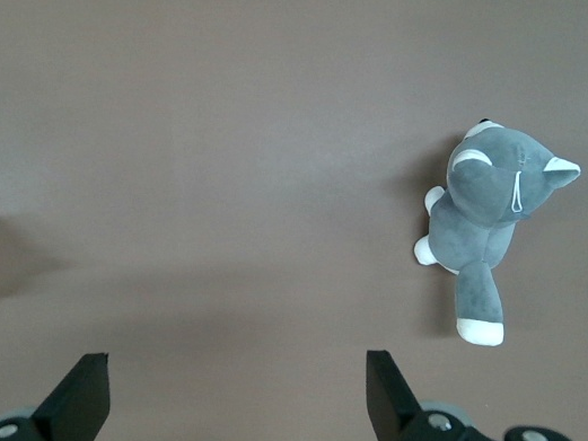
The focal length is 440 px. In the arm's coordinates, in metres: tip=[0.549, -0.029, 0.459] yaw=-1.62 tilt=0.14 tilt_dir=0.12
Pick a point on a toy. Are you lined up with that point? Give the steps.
Toy: at (503, 173)
Going straight down, the gripper lands at: (264, 247)
Gap right in the picture: about 0.268 m
Gap up in the picture: about 0.090 m
Picture right, in the arm's axes = (cos(yaw), sin(yaw)) = (cos(-1.62), sin(-1.62)) = (-0.049, -0.999)
Picture up, in the arm's axes = (-sin(yaw), cos(yaw)) = (0.999, -0.049)
Move = gap right * picture right + gap up * picture up = 0.268 * (-0.049, -0.999) + 0.090 * (0.999, -0.049) = (0.077, -0.272) m
New position = tip + move = (0.549, -0.029) + (0.077, -0.272) = (0.626, -0.301) m
Distance to move = sqrt(0.077^2 + (-0.272)^2) = 0.283 m
Lined up (within 0.02 m)? 0.283 >= 0.02, so no
